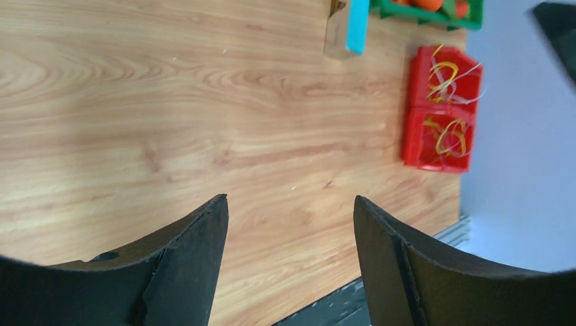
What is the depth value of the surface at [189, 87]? 34.9 cm
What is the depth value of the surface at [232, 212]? 40.0 cm
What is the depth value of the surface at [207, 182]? 37.5 cm
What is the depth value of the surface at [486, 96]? 79.1 cm
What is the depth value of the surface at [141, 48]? 31.5 cm
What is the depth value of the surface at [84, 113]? 29.0 cm
